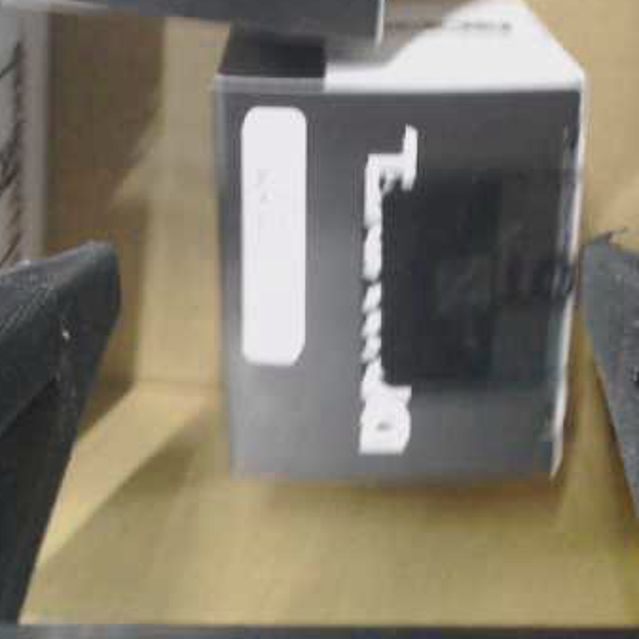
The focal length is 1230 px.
(1) Estimate the small black box at pixel 401,251's real width, not how big it looks in the image.
Solution: about 4.7 cm
(2) I want to know how far the small black box at pixel 401,251 is from the camera.
Solution: about 16.2 cm
